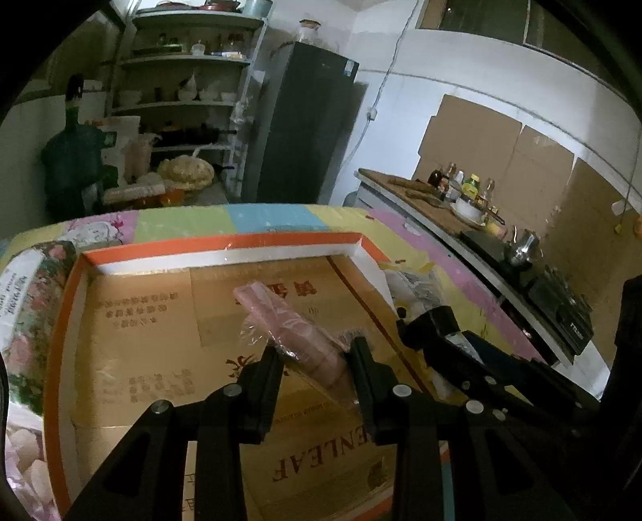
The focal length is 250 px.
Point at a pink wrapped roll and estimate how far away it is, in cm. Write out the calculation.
Position in the image: (293, 333)
Edge pixels: (285, 357), (312, 322)
Size in the image = sqrt((312 - 285)**2 + (357 - 322)**2) = 44 px
Real size ~ 2.0 cm
Depth = focal length * real size / size in the image = 250 * 2.0 / 44 = 11.4 cm
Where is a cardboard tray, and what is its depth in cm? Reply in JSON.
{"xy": [133, 321], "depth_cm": 14.4}
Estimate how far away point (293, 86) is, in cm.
128.3
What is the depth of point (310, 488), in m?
0.099
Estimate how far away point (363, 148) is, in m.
1.735
